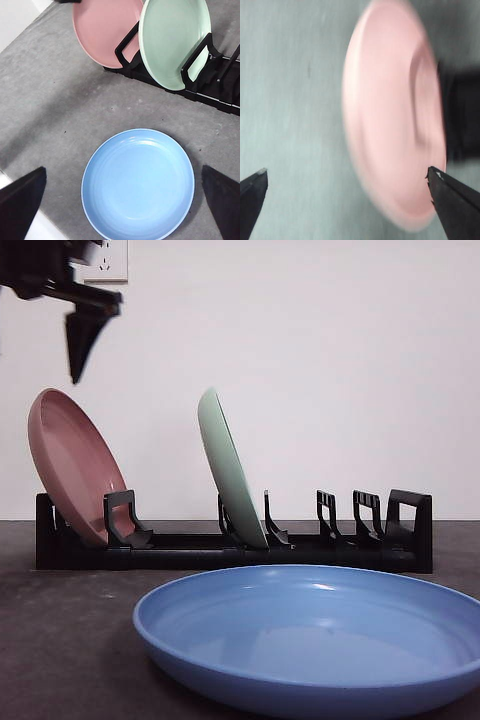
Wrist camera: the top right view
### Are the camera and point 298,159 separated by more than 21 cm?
Yes

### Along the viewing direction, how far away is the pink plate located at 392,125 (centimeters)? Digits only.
23.3

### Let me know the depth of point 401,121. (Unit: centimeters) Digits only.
24.7

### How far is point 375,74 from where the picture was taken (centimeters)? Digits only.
21.3

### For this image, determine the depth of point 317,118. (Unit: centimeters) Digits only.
35.9

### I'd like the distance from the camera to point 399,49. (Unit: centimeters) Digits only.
25.1

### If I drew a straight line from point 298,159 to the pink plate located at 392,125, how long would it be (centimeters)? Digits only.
18.9

